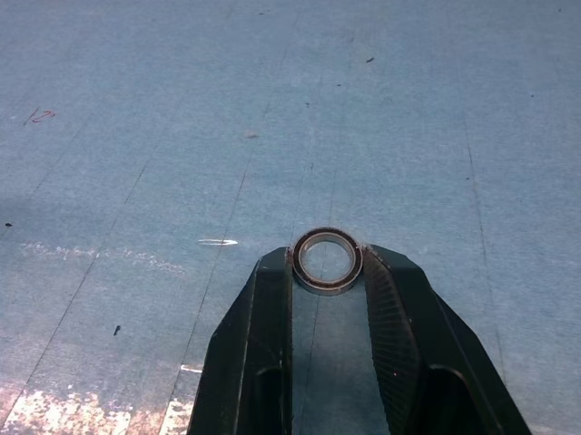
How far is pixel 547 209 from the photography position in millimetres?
121

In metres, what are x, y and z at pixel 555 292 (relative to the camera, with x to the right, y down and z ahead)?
(0.080, 0.022, 0.105)

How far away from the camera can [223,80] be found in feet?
0.54

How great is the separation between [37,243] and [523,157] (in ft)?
0.58

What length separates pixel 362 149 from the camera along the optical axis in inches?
5.44

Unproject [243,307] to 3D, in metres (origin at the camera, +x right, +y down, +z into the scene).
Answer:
(-0.008, 0.018, 0.072)

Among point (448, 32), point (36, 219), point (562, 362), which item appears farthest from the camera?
point (448, 32)

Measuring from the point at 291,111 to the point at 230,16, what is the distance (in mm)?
87

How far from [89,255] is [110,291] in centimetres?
1.6

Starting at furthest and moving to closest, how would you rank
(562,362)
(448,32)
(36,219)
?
1. (448,32)
2. (36,219)
3. (562,362)

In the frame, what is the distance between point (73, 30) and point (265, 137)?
5.66 inches

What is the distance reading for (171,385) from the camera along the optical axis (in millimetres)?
92

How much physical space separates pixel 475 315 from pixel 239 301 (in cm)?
7.0

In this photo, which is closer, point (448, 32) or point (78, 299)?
point (78, 299)

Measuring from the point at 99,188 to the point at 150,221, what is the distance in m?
0.03

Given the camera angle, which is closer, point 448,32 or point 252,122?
point 252,122

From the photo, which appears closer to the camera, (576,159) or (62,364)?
(62,364)

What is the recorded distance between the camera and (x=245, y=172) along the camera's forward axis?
13.4 centimetres

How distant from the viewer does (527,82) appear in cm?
15.9

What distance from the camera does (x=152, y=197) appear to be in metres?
0.13

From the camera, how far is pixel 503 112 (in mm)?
149

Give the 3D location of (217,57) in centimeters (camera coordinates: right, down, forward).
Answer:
(-3.3, -8.0, 17.6)

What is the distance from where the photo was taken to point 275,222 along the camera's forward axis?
120mm
